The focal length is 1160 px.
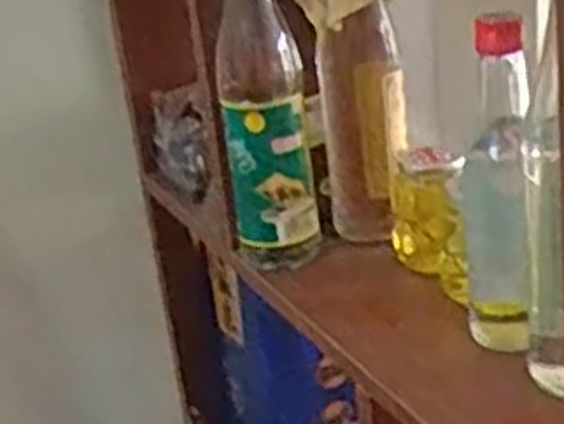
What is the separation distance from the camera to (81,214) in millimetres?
1140

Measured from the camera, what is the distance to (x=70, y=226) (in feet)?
3.767

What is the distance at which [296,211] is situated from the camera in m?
0.867

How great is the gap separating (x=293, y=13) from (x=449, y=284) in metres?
0.232

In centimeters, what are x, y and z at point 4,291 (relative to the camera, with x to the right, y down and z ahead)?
(-28.3, 8.1, 119.7)

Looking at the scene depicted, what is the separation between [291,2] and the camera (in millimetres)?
857

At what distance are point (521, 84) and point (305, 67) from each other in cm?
23.7

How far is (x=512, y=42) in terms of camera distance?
677mm

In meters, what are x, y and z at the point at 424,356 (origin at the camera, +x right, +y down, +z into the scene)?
(0.096, 0.097, 0.774)

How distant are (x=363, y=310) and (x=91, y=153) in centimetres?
35.8

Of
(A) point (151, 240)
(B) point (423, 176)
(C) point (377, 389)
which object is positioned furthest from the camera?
(A) point (151, 240)

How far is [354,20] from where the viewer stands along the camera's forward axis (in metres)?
0.870

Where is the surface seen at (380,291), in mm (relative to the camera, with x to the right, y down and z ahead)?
(74, 60, 865)

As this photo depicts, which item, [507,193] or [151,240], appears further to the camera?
[151,240]

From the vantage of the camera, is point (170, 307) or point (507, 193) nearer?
point (507, 193)

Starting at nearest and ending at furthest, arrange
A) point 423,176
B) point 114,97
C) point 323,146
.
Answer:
point 423,176, point 323,146, point 114,97

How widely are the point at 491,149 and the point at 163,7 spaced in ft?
1.719

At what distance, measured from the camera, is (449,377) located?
73.7 centimetres

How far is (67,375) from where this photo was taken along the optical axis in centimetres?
126.3

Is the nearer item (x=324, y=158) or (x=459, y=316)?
(x=459, y=316)

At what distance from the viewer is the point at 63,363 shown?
1254 millimetres

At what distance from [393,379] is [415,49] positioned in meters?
0.528

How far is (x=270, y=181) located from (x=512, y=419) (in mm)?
247
